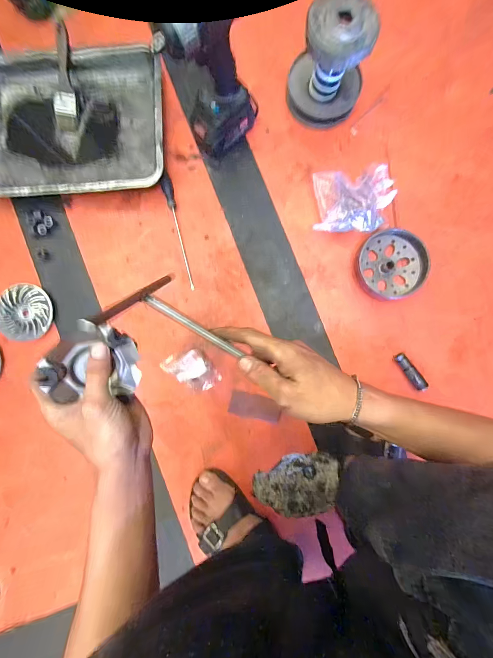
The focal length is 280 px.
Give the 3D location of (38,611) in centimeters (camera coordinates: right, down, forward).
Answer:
(-43.3, 58.7, 58.0)

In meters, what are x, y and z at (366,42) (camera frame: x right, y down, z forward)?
(0.198, -0.471, 0.459)

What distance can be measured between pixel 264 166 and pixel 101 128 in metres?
0.360

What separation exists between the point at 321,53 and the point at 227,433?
69.1 cm

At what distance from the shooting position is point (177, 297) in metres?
0.569

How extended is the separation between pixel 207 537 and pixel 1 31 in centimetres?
115.2

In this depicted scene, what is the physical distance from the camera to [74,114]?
0.594 meters

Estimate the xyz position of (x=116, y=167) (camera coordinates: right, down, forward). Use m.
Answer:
(-0.273, -0.338, 0.586)

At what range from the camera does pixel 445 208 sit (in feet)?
1.891

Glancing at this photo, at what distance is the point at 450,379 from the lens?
0.545 meters

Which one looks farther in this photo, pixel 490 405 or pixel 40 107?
pixel 40 107

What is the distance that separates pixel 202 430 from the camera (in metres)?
0.557

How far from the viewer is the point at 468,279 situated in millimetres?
566

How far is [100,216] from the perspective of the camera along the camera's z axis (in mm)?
589

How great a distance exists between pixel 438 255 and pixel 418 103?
0.333 meters

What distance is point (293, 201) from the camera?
581 millimetres

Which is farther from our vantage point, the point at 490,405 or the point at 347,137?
the point at 347,137

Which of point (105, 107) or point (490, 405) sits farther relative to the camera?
point (105, 107)

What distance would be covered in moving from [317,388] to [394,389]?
14.79 inches

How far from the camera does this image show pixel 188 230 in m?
0.579

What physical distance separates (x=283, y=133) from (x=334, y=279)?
329 mm
